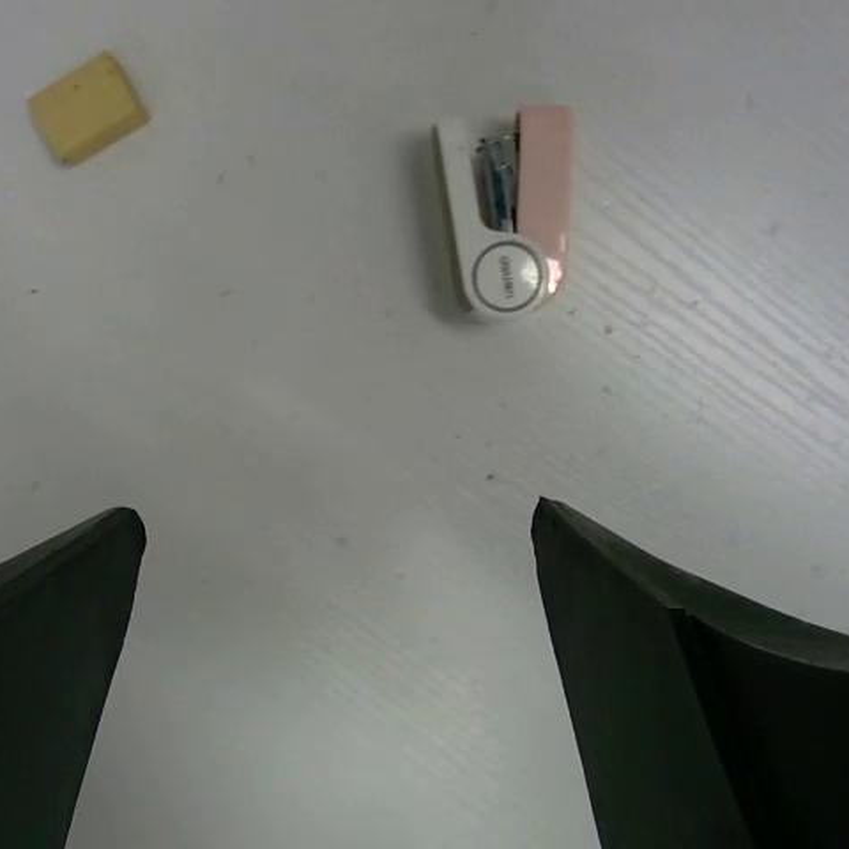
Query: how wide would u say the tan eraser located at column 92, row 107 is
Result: 1.3 inches
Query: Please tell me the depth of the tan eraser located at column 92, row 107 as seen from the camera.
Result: 8.9 inches
